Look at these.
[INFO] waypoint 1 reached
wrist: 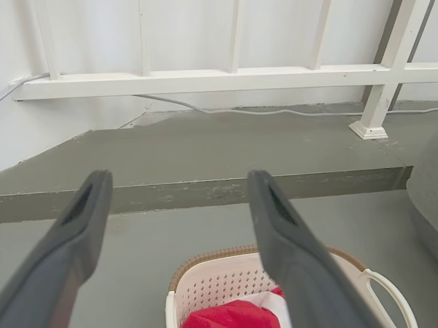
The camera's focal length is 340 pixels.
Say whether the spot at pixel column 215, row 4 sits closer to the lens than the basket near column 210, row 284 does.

no

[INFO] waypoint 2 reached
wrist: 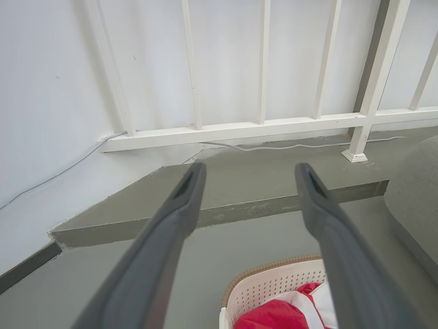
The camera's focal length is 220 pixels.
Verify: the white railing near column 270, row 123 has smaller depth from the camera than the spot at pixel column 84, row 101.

no

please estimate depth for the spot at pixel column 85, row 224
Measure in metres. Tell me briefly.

Close to 0.639 m.

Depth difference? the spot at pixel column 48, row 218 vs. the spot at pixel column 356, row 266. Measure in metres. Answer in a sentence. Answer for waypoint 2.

That's about 0.548 m.

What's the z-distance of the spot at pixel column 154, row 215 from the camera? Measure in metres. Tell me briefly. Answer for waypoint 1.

About 0.725 m.

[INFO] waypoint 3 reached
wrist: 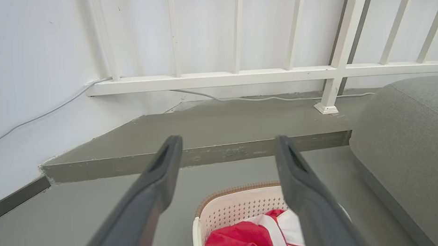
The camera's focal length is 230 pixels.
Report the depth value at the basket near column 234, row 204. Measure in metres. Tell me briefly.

About 0.510 m from the camera.

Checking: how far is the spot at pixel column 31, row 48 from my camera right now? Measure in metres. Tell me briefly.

Close to 0.536 m.

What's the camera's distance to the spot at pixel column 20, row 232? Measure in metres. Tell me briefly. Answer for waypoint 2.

About 0.561 m from the camera.

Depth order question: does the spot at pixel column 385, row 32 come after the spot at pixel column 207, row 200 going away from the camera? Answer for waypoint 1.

yes

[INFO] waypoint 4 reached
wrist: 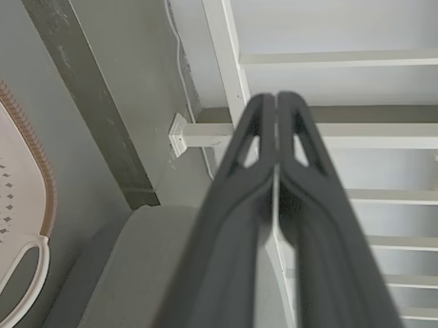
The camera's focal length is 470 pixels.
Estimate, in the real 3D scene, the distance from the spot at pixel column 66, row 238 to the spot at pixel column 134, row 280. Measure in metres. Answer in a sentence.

I get 0.168 m.

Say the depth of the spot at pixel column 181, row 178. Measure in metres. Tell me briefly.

Close to 1.091 m.

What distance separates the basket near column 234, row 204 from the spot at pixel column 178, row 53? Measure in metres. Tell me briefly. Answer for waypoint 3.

~0.465 m

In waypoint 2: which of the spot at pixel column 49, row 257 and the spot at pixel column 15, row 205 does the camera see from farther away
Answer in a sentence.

That's the spot at pixel column 49, row 257.

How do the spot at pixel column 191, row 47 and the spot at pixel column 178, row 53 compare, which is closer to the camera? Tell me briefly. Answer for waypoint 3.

Looks like the spot at pixel column 178, row 53.

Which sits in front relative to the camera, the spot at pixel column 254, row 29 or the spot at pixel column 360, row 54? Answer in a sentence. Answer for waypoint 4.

The spot at pixel column 360, row 54 is the nearer one.

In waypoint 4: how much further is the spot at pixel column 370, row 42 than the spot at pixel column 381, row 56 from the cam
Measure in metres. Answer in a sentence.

The spot at pixel column 370, row 42 is 0.258 m farther back.

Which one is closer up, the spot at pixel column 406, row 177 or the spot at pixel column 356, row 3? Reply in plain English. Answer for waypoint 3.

The spot at pixel column 406, row 177, by the look of it.

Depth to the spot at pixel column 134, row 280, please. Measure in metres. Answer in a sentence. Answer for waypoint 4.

Its depth is about 0.701 m.

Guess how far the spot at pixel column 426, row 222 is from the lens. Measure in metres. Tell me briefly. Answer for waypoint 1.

Around 0.655 m.

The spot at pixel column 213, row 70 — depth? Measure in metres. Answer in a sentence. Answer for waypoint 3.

The depth is 1.004 m.

